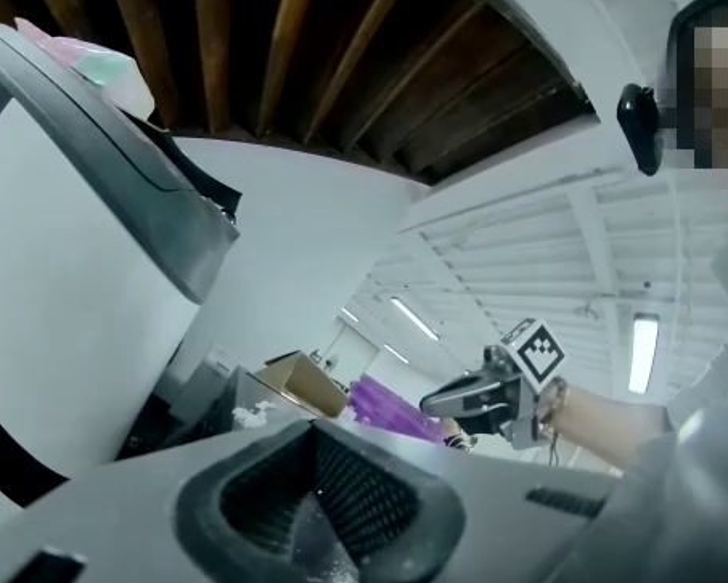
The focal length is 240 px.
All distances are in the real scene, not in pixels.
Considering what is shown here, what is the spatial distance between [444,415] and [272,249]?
1.382m

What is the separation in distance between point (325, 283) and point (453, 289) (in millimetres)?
2119

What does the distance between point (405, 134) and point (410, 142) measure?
238mm

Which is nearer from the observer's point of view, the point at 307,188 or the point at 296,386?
the point at 296,386

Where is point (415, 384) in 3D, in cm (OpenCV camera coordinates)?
(134.8, 232.1, 595.4)

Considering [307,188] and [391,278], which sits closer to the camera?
[307,188]

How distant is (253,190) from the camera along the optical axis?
1308 millimetres

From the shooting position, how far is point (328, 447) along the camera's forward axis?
0.089 m

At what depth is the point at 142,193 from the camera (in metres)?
0.144

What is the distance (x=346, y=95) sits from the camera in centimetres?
109.2

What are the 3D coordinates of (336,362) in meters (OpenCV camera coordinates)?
(-0.688, 1.882, 6.243)

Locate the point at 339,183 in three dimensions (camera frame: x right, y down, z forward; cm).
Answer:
(-14.4, -73.3, 157.6)

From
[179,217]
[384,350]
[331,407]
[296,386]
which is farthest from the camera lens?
[384,350]

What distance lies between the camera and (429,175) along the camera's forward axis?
6.140ft

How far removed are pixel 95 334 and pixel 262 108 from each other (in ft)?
4.406

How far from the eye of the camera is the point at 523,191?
4.505 ft

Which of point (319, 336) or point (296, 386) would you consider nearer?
point (296, 386)

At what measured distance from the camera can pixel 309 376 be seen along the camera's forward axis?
105.4 centimetres

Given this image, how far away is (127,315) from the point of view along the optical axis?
5.93 inches

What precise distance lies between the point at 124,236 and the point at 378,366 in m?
5.959

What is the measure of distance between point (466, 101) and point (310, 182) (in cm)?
101.8

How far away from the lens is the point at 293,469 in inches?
3.22

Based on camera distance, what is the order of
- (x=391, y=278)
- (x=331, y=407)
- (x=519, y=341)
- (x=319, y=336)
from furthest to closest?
(x=391, y=278) → (x=319, y=336) → (x=331, y=407) → (x=519, y=341)
